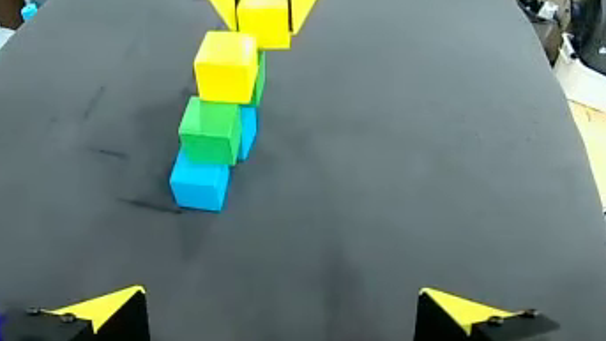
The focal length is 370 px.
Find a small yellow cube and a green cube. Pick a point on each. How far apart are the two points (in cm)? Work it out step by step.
Small yellow cube: pixel (260, 13), depth ≈ 21.0 cm
Green cube: pixel (211, 124), depth ≈ 20.7 cm
Gap across the image ≈ 7.3 cm
Depth gap = 21.0 - 20.7 = 0.3 cm
Distance = √(gap across the image² + depth gap²) = √(7.3² + 0.3²) = 7.3 cm
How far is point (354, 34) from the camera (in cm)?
36.3
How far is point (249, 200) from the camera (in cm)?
24.6
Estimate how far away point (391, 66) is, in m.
0.333
